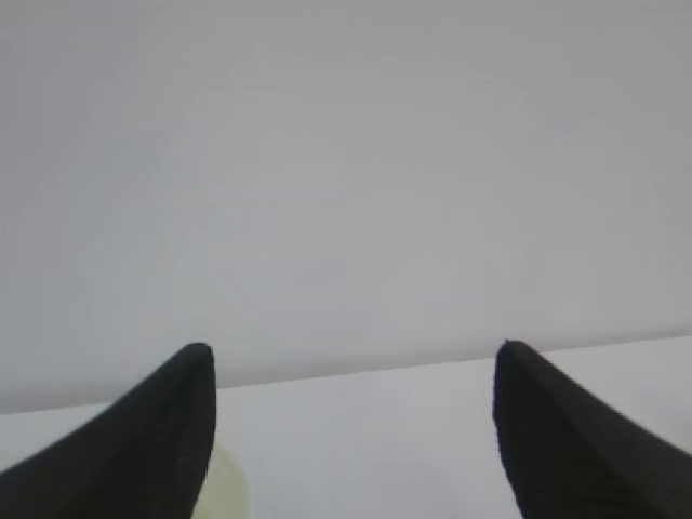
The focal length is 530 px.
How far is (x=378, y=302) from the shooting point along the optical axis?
1.600 ft

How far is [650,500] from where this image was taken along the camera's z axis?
0.064 m

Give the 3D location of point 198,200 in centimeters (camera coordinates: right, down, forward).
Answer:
(-10.4, -2.9, 37.4)

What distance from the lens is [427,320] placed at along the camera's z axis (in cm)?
52.4

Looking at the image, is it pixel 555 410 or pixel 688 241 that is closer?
pixel 555 410

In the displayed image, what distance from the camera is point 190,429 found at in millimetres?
103

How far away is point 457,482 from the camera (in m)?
0.393

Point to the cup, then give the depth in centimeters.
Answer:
(224,490), 22.6 centimeters

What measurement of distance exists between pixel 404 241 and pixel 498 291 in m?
0.138

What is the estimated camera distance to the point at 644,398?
1.798 feet

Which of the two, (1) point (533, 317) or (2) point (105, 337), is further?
(1) point (533, 317)

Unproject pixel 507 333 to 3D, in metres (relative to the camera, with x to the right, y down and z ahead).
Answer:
(0.175, 0.099, 0.579)

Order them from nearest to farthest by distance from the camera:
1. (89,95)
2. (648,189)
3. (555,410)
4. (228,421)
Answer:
(555,410), (89,95), (228,421), (648,189)

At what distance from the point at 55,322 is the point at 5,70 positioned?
0.569 ft

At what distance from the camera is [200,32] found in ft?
1.053

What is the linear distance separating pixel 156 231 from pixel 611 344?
1.767 feet

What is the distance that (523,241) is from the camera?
51.7 centimetres

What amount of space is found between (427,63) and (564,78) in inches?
5.26
